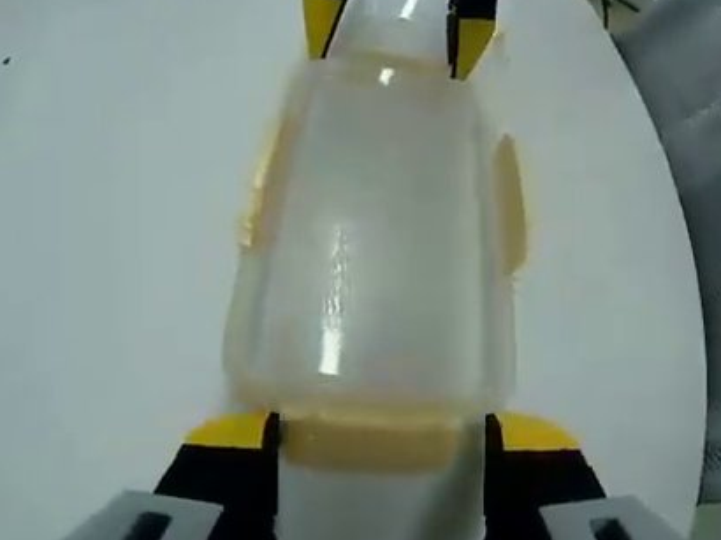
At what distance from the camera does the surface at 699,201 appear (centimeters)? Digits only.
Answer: 19.6
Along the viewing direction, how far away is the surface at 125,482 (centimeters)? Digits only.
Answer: 10.9
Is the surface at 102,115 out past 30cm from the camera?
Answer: No.
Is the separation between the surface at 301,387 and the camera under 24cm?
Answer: Yes.
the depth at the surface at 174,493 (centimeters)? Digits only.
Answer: 6.5
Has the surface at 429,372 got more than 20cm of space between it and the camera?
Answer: No.
